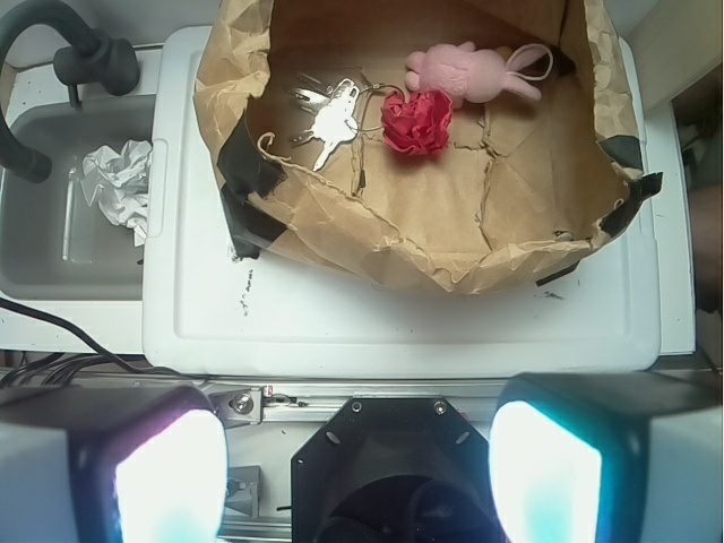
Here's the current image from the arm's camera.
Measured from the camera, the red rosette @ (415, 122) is 10.4 inches away.
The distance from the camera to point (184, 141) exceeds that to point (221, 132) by 4.8 inches.
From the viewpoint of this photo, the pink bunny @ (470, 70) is 10.5 inches away.
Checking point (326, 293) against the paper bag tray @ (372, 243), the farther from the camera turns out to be point (326, 293).
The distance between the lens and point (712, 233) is 15.2 inches.
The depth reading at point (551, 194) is 11.5 inches.
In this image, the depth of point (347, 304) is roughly 11.4 inches.
